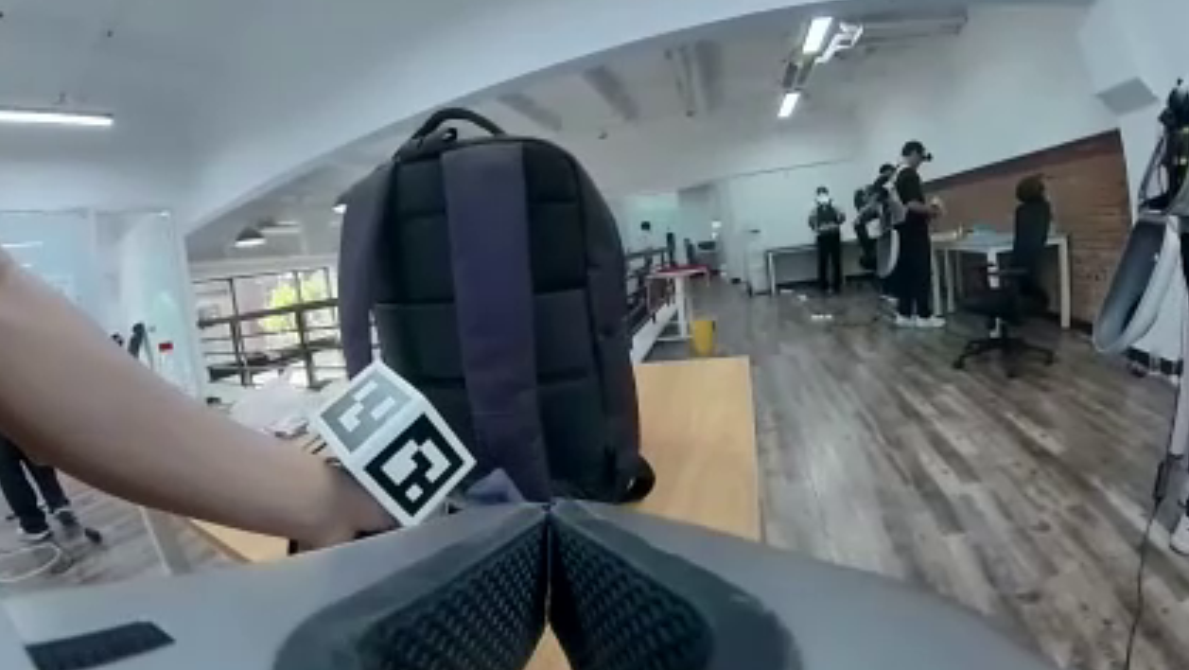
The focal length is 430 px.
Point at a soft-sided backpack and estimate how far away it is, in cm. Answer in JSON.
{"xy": [480, 251], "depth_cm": 39.6}
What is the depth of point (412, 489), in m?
0.25
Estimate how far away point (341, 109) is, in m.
3.04
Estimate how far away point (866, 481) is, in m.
1.45
